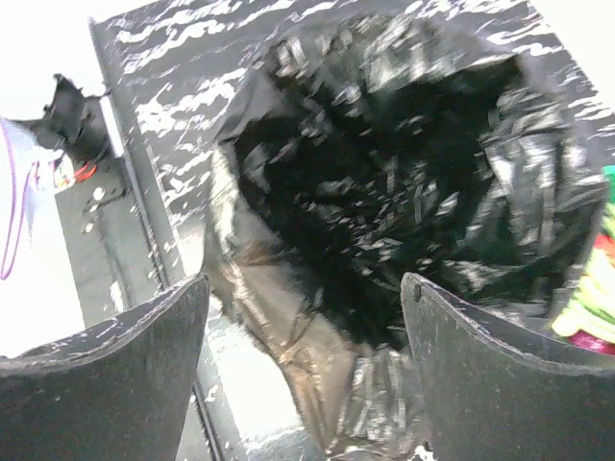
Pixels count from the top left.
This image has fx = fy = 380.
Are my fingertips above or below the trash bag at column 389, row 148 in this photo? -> Below.
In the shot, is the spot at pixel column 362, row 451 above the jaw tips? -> Nope.
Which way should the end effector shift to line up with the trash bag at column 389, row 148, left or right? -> Right.
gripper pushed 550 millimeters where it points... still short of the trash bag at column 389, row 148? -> Nope.
